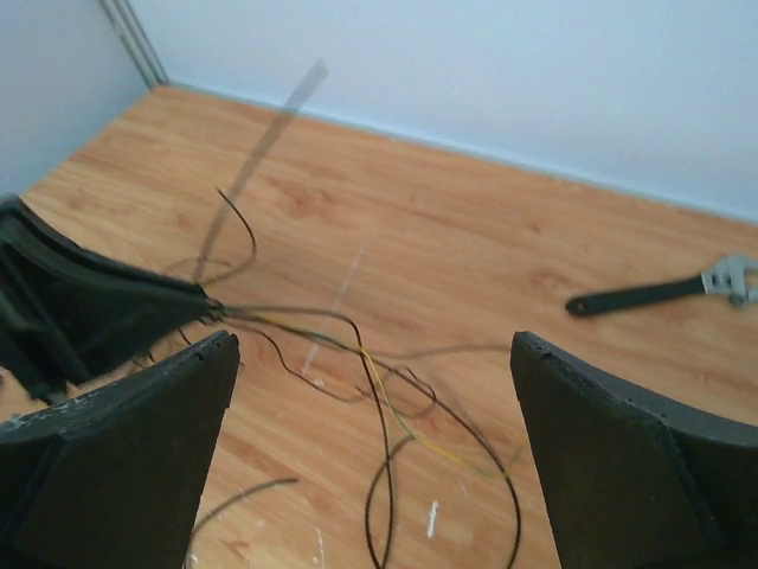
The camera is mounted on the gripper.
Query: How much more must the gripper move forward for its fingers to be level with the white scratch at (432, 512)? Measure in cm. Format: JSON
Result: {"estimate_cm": 1.4}
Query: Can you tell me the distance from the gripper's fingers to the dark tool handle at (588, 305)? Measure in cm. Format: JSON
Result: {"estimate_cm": 36.4}
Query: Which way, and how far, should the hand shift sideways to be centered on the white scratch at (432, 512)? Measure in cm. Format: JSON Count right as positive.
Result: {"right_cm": 5.2}
